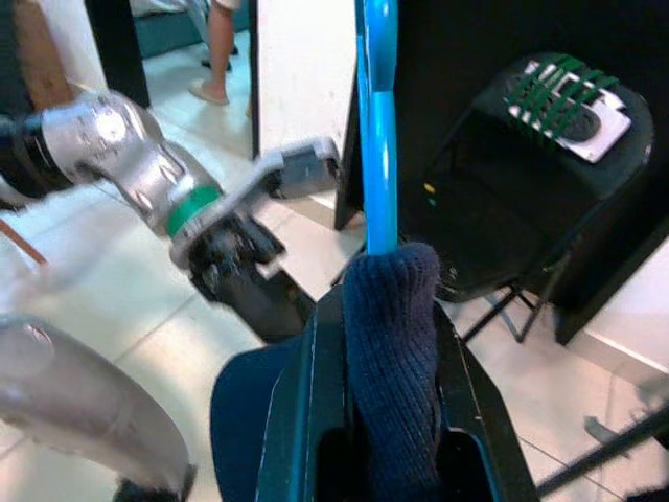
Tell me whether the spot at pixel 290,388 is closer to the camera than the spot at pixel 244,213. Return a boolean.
True
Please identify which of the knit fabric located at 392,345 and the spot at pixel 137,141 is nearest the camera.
The knit fabric located at 392,345.
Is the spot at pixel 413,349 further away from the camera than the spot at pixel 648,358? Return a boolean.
False
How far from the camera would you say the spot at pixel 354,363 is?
0.068 meters.
